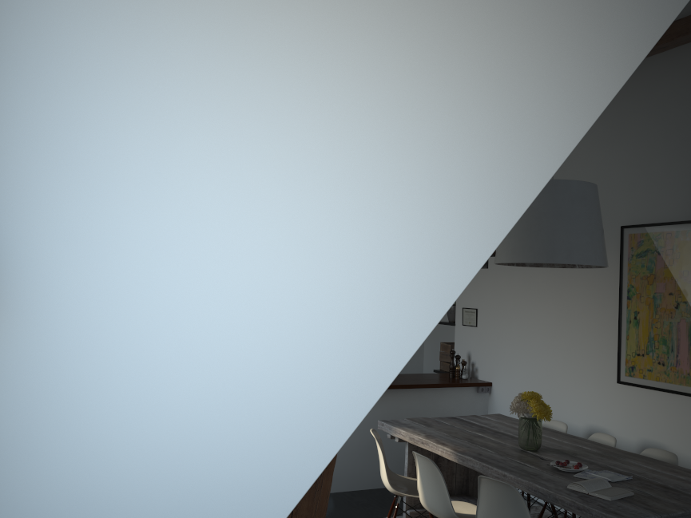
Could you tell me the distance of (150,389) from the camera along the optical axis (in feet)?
3.49

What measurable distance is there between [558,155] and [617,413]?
4.41 metres

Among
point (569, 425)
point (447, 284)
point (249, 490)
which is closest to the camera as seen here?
point (249, 490)

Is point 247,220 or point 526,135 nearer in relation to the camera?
point 247,220

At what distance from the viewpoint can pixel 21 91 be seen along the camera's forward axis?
3.28 feet

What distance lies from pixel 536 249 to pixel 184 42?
339 centimetres

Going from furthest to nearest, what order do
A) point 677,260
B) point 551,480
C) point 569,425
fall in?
1. point 569,425
2. point 677,260
3. point 551,480

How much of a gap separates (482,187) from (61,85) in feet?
2.42

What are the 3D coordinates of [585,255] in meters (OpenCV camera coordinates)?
(1.41, -0.02, 4.15)

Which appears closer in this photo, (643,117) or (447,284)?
(447,284)

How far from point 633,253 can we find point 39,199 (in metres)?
4.89

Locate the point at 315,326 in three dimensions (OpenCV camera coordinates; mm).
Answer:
(-49, 113, 1180)

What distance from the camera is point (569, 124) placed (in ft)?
4.64

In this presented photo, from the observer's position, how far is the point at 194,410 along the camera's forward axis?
1092mm

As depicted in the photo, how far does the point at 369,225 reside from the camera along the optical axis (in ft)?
4.02

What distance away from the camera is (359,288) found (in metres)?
1.21

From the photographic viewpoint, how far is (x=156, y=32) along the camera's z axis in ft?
3.54

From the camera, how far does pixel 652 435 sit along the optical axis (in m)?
4.97

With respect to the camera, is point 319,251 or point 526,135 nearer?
point 319,251

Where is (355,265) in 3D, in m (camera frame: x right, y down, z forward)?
(0.02, 0.01, 1.21)

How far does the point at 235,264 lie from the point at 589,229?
349 cm

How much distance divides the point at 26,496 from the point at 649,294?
4812mm

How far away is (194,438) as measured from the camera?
109 centimetres
